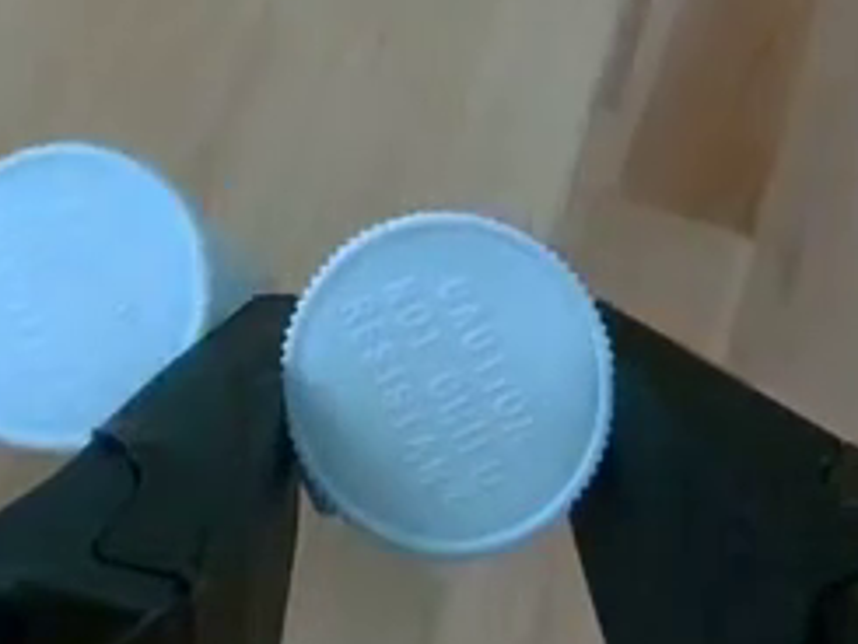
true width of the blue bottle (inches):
1.0
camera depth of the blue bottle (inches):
3.4
